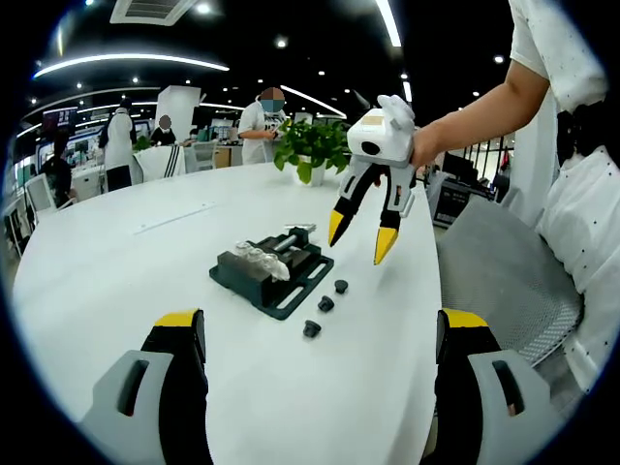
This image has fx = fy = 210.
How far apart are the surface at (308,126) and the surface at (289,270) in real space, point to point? 27.0 inches
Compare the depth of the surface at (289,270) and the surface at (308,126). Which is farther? Farther: the surface at (308,126)
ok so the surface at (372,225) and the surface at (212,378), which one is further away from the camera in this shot I'd go with the surface at (372,225).
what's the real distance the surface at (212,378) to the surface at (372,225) Approximately 20.4 inches.
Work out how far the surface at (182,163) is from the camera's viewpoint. Estimated at 37.5 inches.
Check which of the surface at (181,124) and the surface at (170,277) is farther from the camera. The surface at (181,124) is more distant.
